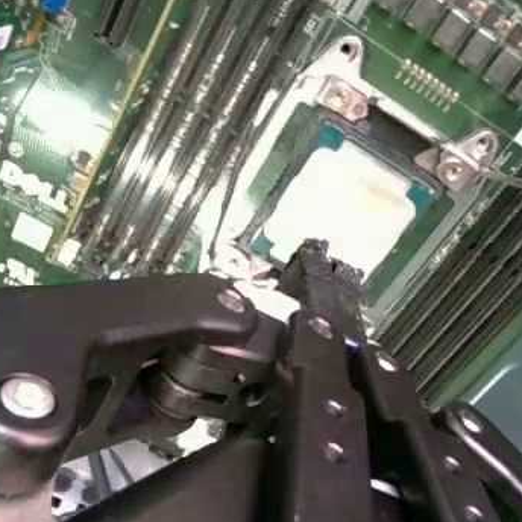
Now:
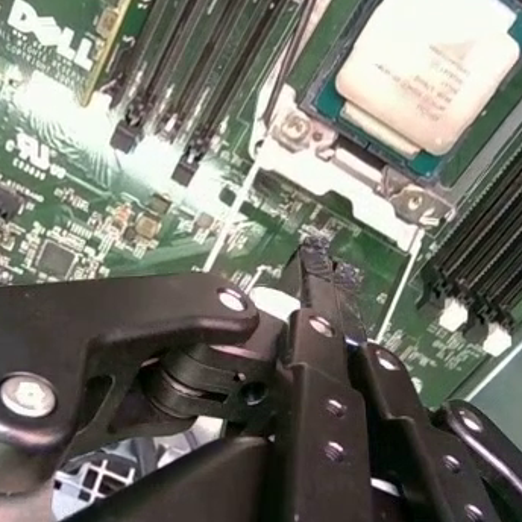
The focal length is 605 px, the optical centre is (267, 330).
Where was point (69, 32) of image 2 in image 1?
[48, 185]
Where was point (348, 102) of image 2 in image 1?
[275, 245]
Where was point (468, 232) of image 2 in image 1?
[388, 341]
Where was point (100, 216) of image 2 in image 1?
hidden
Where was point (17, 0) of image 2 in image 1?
[6, 162]
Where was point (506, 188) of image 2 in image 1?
[416, 310]
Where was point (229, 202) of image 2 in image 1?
hidden
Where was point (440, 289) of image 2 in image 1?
hidden
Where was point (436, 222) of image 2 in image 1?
hidden
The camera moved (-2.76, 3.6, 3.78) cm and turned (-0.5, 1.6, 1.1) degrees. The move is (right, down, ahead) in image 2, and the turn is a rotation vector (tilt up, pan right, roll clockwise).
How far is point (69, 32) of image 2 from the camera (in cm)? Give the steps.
Match in image 1: (48, 185)
Lens distortion: small
With the camera's turn undone = (48, 185) rotated by (0.5, -1.6, -1.1) degrees = (25, 182)
Disparity in y = 182 - 32 = 150 px
Pixels from centre = 182 - 330 = -148 px
Depth = (focal length * move down - pixels from centre * move ahead) / disparity = (605 * 3.6 - (-148) * 3.78) / 150 = (2178 - (-559.44)) / 150 = 2737.44 / 150 = 18.2 cm
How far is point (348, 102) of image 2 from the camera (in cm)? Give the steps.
Match in image 1: (275, 245)
Lens distortion: small
With the camera's turn undone = (275, 245) rotated by (0.5, -1.6, -1.1) degrees = (256, 240)
Disparity in y = 240 - 102 = 138 px
Pixels from centre = 240 - 330 = -90 px
Depth = (focal length * move down - pixels from centre * move ahead) / disparity = (605 * 3.6 - (-90) * 3.78) / 138 = (2178 - (-340.2)) / 138 = 2518.2 / 138 = 18.2 cm
